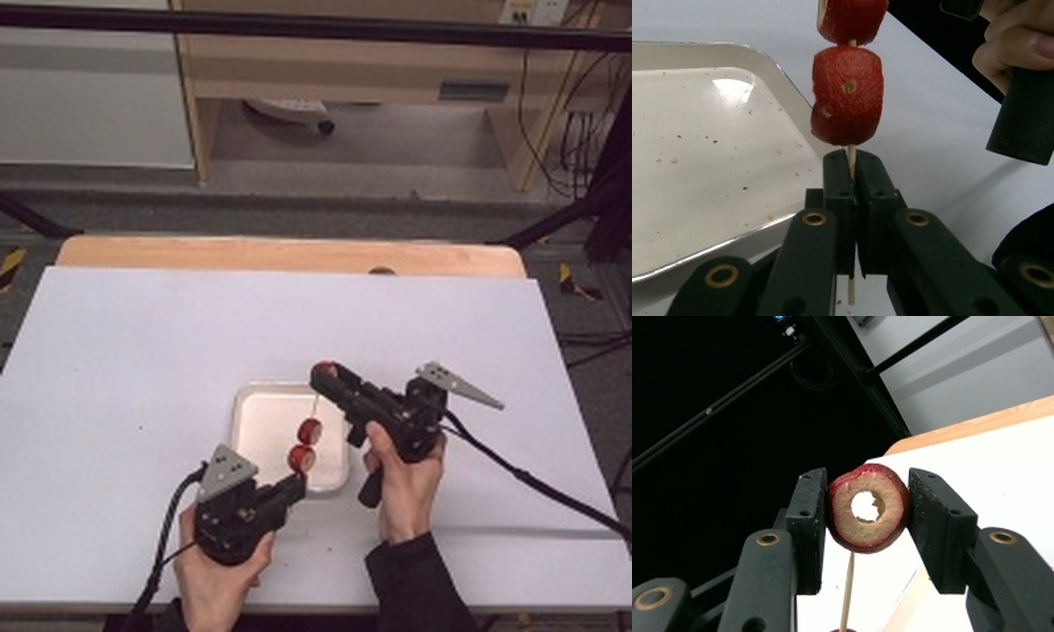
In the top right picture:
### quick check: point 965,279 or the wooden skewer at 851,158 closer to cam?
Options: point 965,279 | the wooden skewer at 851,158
point 965,279

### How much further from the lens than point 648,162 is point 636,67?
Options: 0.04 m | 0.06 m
0.04 m

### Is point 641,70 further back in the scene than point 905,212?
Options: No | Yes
Yes

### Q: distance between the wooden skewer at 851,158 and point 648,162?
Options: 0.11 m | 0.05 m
0.11 m

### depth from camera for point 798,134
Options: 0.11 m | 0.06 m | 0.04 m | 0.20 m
0.20 m

